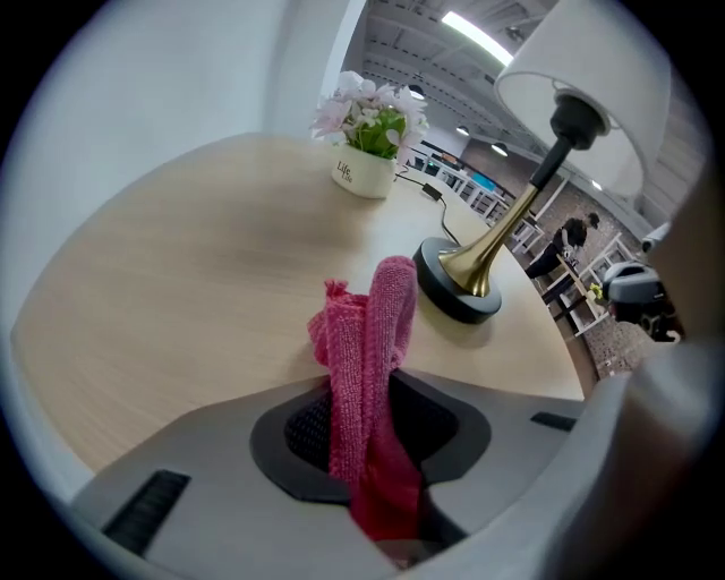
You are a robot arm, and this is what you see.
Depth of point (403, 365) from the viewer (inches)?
~4.9 in.
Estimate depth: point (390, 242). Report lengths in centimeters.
~22.7 cm.
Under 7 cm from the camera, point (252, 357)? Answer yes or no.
No.
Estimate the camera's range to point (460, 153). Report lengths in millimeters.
~4228 mm.
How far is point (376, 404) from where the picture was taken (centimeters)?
~7.5 cm.
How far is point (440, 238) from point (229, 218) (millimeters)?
~282 mm.
